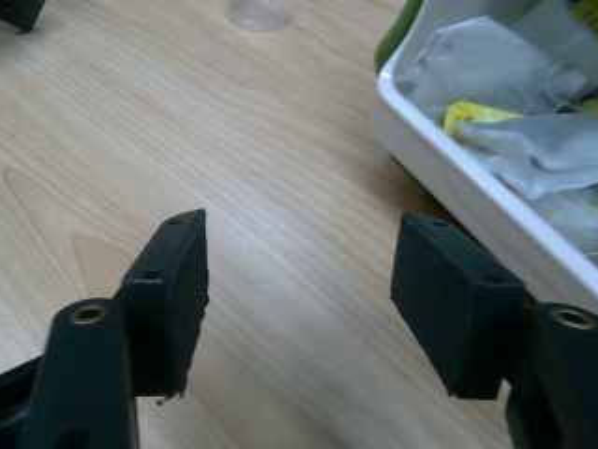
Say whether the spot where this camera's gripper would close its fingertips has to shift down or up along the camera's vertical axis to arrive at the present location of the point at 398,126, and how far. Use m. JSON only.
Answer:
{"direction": "up", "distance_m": 0.041}

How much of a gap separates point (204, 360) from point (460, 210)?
10.5cm

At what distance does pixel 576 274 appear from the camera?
11.5 centimetres

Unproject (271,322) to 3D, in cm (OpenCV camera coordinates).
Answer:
(-1.1, 3.9, 16.0)

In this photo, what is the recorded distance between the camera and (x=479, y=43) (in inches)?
6.00

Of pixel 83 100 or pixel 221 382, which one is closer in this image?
pixel 221 382

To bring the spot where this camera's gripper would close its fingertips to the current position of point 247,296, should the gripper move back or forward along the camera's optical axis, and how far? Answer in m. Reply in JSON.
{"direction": "forward", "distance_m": 0.052}

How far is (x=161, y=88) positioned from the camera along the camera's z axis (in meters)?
0.231

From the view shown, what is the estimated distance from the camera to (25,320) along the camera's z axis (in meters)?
0.147

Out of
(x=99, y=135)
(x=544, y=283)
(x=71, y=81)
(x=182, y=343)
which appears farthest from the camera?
(x=71, y=81)

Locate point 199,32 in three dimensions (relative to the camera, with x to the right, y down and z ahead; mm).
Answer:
(-67, -128, 265)

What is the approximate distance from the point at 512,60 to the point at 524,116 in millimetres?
23

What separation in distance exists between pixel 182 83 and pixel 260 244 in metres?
0.121

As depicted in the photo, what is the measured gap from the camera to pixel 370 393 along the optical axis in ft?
0.489

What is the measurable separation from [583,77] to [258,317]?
0.152 metres

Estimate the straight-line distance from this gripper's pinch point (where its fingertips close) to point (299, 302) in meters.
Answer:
0.059

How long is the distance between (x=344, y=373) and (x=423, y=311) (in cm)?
7.3

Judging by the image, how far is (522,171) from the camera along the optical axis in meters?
0.143

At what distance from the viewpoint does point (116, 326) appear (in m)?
0.061

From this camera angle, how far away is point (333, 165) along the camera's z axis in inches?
8.29

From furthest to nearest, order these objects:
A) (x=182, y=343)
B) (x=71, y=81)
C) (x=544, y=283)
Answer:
(x=71, y=81)
(x=544, y=283)
(x=182, y=343)

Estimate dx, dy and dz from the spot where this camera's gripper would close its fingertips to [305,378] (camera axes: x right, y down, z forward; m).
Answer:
(0.004, 0.050, 0.036)

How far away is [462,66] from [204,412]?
156 mm

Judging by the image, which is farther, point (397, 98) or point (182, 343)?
point (397, 98)

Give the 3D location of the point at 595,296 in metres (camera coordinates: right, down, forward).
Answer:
(0.077, 0.019, 0.114)

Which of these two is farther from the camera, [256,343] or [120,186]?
[120,186]

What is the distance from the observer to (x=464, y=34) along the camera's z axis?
0.151m
